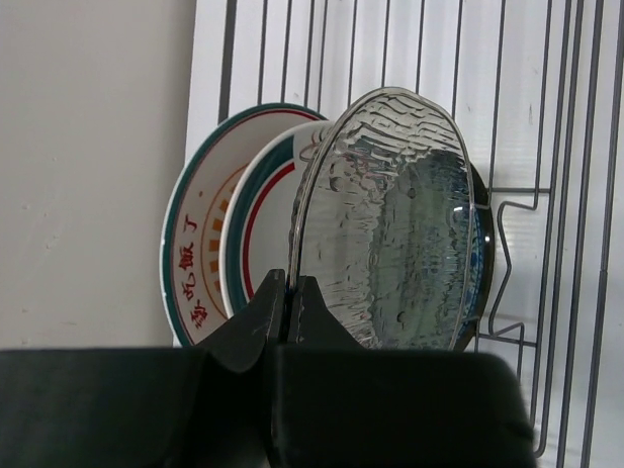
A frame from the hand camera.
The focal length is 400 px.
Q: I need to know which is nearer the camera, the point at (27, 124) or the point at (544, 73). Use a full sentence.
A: Comparing the point at (27, 124) with the point at (544, 73), the nearer to the camera is the point at (544, 73).
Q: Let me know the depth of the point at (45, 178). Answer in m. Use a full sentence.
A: Looking through the camera, the point at (45, 178) is about 0.365 metres away.
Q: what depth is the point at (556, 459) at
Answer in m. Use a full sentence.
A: The distance between the lens and the point at (556, 459) is 0.289 metres.
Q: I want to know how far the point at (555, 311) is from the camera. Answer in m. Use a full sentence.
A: The point at (555, 311) lies at roughly 0.292 metres from the camera.
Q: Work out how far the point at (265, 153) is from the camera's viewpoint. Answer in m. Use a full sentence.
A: As far as I can tell, the point at (265, 153) is 0.232 metres from the camera.
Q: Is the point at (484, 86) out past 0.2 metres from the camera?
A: yes
